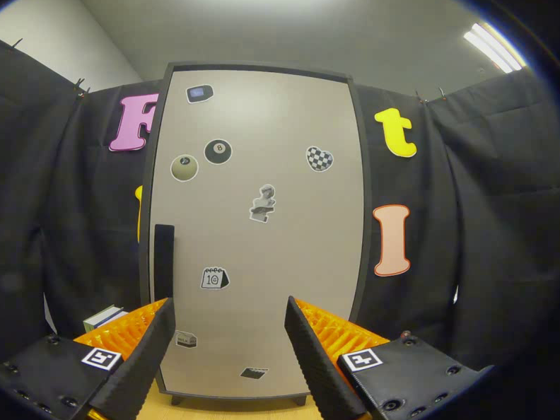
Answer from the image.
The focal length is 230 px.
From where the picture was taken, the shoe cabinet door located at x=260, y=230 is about 14 in away.
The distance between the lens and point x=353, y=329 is 4 in.
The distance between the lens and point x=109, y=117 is 31 in.
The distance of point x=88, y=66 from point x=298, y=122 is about 61 in.
